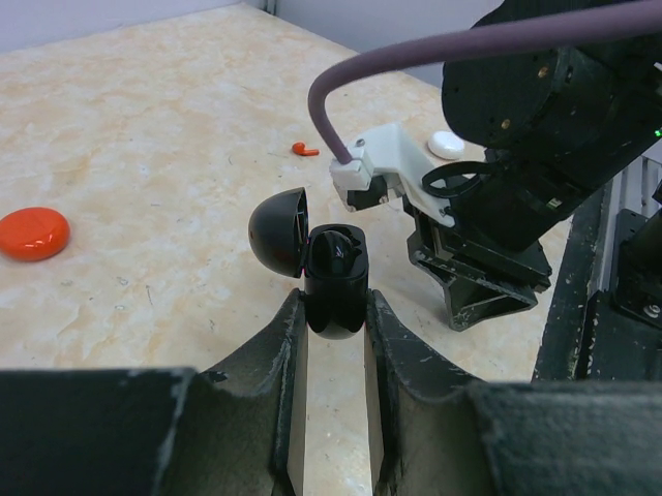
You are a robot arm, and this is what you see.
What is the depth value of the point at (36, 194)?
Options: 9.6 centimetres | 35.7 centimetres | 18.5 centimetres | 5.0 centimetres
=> 35.7 centimetres
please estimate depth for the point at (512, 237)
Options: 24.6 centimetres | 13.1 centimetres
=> 24.6 centimetres
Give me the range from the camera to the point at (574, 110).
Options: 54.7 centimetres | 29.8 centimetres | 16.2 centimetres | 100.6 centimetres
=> 16.2 centimetres
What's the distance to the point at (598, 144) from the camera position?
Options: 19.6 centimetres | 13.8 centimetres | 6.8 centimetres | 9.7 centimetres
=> 19.6 centimetres
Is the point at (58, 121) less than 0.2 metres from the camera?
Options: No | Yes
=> No
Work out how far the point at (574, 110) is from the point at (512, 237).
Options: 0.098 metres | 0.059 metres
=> 0.098 metres
